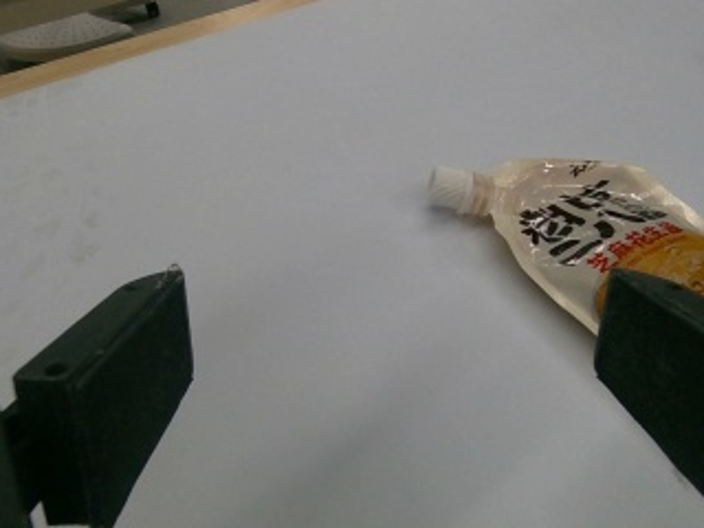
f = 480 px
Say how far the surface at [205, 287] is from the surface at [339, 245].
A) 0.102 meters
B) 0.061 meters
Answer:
B
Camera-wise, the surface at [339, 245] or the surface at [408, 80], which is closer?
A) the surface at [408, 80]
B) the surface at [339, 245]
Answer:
B
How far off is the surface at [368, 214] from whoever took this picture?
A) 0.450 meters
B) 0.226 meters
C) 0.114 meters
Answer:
B
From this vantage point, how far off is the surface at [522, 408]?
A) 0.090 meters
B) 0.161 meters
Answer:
B
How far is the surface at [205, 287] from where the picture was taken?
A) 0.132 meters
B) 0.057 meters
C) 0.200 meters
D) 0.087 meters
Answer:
C
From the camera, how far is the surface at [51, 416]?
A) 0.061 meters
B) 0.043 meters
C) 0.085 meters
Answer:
A
